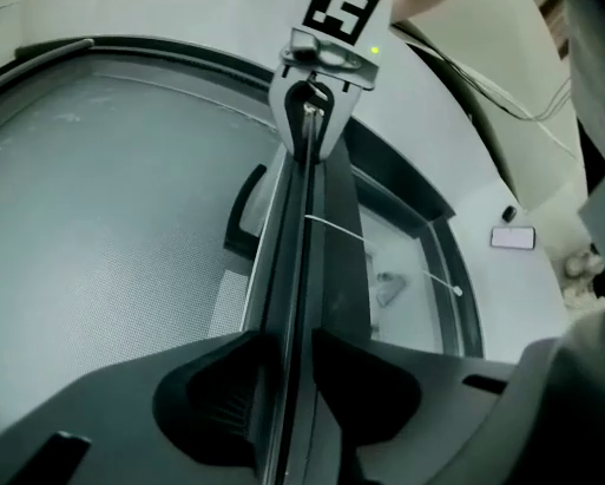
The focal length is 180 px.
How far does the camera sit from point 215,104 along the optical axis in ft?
1.143

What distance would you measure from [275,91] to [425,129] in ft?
1.704

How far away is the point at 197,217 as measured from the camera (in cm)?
20.3

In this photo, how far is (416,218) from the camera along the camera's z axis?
708mm

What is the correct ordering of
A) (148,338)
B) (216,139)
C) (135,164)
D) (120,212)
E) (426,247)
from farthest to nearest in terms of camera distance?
1. (426,247)
2. (216,139)
3. (135,164)
4. (120,212)
5. (148,338)

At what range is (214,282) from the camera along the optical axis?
7.04 inches

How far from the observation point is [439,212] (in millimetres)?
695

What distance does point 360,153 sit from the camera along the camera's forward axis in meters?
0.507

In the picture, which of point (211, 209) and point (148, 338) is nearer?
point (148, 338)

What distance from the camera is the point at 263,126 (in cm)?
39.0

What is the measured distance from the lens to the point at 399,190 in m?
0.619

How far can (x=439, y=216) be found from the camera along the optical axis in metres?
0.712

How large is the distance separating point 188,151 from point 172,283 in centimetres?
22.1

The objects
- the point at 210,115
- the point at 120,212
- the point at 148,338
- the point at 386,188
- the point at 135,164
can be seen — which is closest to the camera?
the point at 148,338

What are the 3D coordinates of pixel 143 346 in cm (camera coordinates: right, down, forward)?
(-14.6, 9.7, 11.3)

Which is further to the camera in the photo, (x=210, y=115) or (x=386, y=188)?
(x=386, y=188)

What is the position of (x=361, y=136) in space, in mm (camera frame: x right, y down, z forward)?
(172, -301, 461)

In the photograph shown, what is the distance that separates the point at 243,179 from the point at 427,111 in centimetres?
54.7

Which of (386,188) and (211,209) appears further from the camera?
(386,188)

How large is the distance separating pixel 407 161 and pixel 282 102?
20.44 inches

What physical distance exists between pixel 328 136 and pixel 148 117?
1.148 feet

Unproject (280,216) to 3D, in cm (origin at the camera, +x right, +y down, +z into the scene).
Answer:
(-1.9, -2.2, 15.1)

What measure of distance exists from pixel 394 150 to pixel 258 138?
40.7cm
